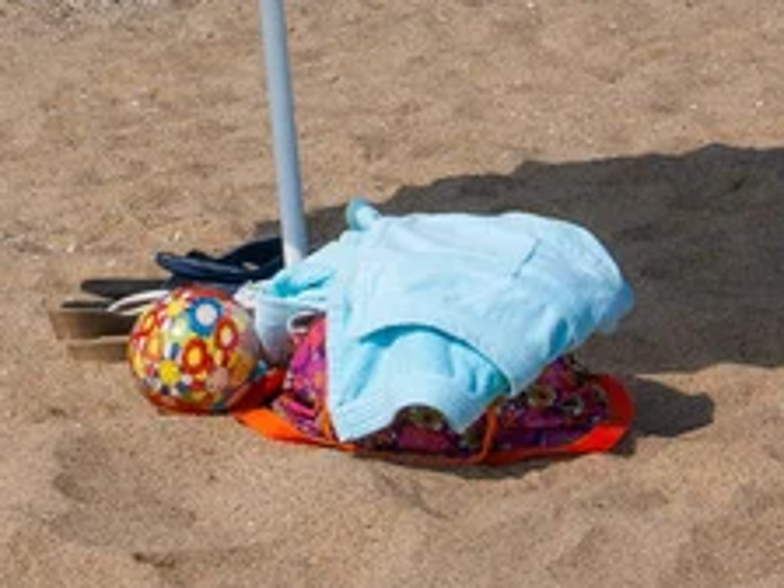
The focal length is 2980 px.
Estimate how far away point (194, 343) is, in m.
4.977
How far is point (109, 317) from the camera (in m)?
5.336
